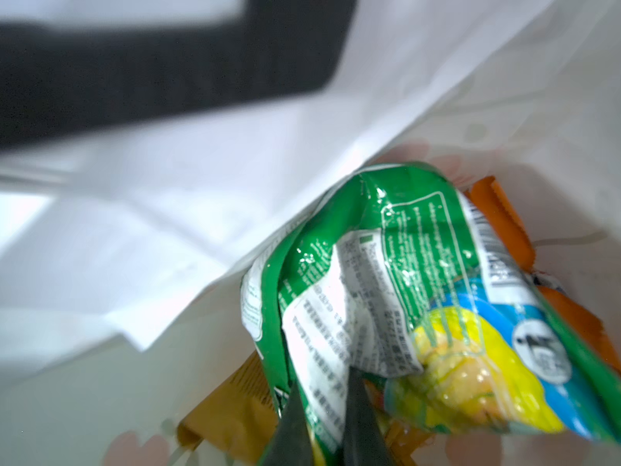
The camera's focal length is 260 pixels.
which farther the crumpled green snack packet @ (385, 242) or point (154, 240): crumpled green snack packet @ (385, 242)
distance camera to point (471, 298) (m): 0.067
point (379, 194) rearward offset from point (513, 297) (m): 0.024
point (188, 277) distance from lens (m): 0.067
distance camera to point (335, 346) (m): 0.074
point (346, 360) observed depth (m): 0.075
